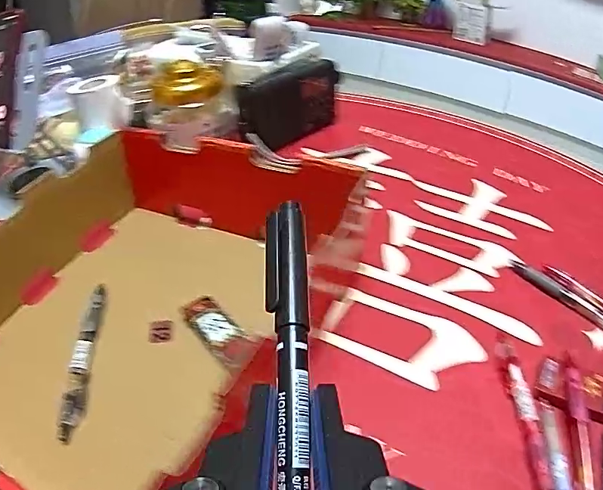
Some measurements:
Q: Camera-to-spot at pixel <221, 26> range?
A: 704mm
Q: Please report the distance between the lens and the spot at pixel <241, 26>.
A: 732mm
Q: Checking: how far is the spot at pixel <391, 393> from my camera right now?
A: 282mm
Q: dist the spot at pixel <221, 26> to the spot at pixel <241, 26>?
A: 42mm
